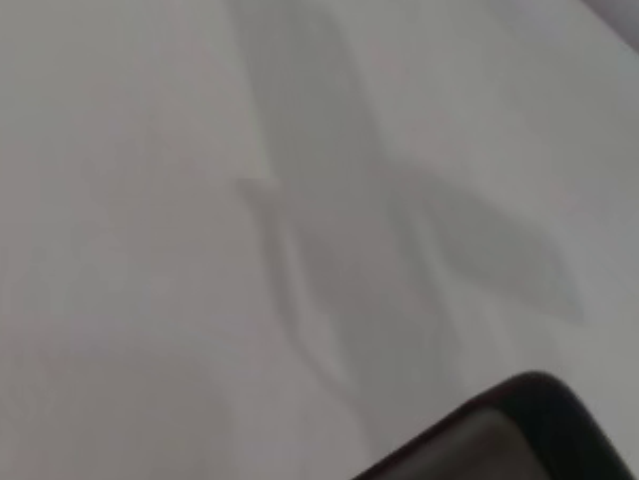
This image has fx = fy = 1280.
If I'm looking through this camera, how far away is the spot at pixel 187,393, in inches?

11.1 inches

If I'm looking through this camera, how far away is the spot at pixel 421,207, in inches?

16.4 inches

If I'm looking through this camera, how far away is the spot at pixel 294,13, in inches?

16.8 inches

